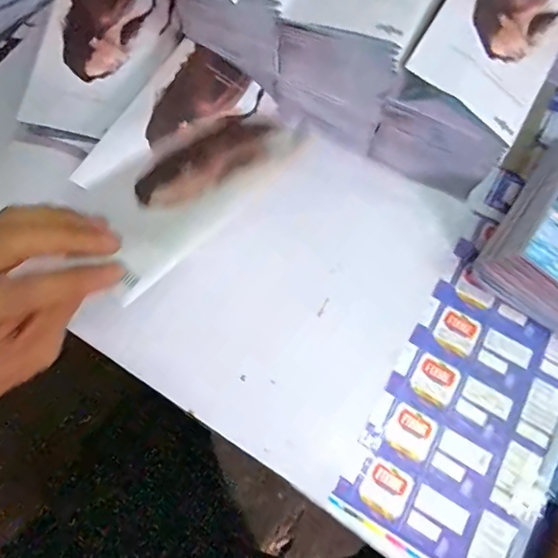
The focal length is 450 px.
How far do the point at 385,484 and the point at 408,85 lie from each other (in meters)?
0.319

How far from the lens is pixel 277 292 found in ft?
1.354

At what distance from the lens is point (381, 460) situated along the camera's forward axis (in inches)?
15.01

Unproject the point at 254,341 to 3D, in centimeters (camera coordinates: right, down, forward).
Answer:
(-2.2, 5.5, 40.5)

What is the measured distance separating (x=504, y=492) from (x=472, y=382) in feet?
0.279

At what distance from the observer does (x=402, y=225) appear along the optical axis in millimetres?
436

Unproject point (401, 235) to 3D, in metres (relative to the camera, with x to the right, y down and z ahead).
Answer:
(0.114, -0.042, 0.433)

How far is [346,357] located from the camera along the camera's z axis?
1.337 ft

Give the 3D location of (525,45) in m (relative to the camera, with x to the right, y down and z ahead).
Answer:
(0.199, -0.189, 0.367)

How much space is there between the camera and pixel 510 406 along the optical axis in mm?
397

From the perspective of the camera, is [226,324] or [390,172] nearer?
[226,324]

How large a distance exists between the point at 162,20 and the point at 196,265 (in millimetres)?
254

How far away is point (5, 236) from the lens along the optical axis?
0.692 ft

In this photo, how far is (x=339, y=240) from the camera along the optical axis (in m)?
0.426

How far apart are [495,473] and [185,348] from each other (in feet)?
0.891

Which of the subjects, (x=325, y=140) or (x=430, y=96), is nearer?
(x=430, y=96)

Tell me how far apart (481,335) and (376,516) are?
6.97 inches

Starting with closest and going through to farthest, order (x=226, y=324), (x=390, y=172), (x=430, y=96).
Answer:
(x=430, y=96), (x=226, y=324), (x=390, y=172)

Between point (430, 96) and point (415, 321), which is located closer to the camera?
point (430, 96)

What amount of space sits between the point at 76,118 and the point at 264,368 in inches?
11.60

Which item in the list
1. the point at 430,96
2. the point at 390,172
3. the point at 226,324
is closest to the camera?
the point at 430,96

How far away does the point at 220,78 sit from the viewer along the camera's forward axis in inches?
16.00

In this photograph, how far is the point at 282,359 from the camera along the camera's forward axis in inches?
15.90
